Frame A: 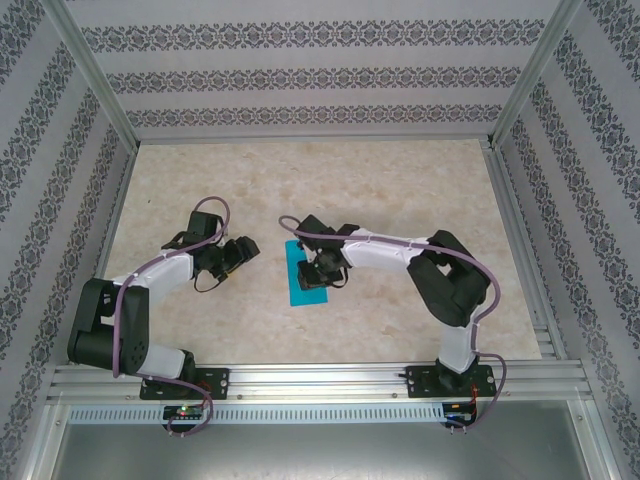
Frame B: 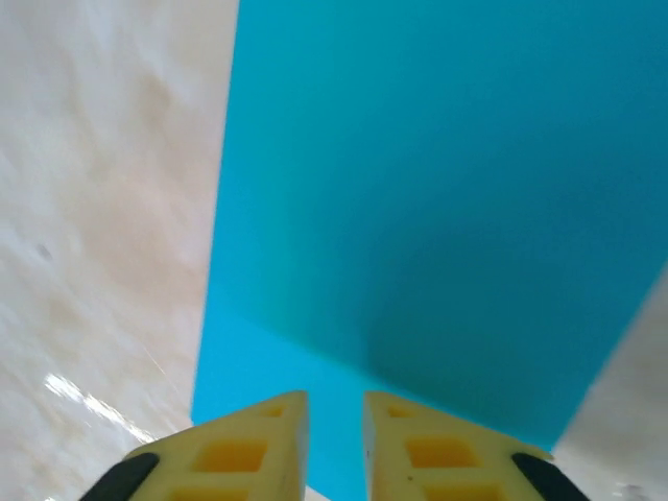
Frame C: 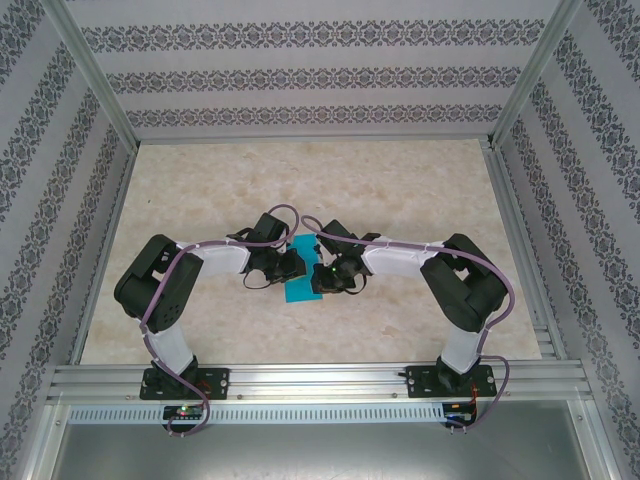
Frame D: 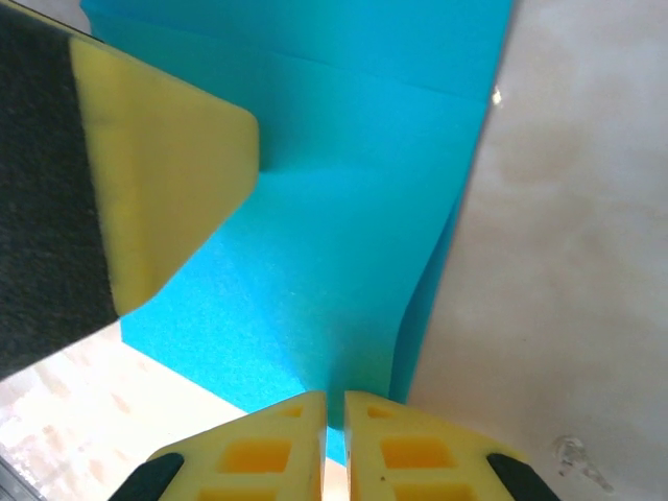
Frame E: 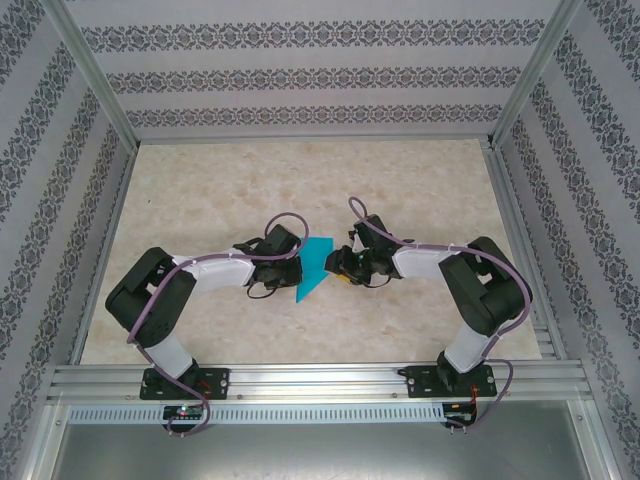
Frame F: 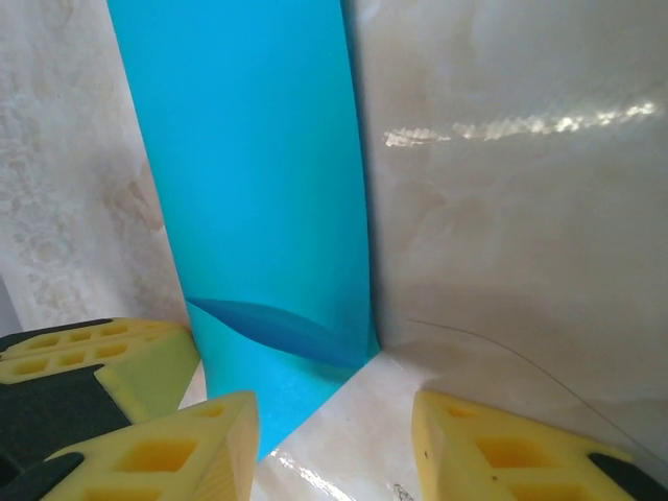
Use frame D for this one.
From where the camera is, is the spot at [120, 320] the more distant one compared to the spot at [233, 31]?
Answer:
yep
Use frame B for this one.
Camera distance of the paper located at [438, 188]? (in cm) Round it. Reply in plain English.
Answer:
It's roughly 8 cm from the lens.
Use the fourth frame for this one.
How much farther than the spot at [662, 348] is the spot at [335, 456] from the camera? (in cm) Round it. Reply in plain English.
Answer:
4 cm farther.
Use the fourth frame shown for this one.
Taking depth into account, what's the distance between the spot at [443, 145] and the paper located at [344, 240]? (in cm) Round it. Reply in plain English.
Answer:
Close to 3 cm.
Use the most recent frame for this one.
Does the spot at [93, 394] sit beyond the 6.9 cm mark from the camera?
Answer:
yep
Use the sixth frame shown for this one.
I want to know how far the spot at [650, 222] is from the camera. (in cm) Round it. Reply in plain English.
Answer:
About 5 cm.
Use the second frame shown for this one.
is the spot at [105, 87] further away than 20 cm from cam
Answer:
nope
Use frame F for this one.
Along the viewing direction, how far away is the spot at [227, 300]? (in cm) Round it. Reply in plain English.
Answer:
Approximately 13 cm.
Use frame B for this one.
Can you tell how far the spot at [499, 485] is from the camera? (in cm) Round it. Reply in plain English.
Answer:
Somewhere near 6 cm.
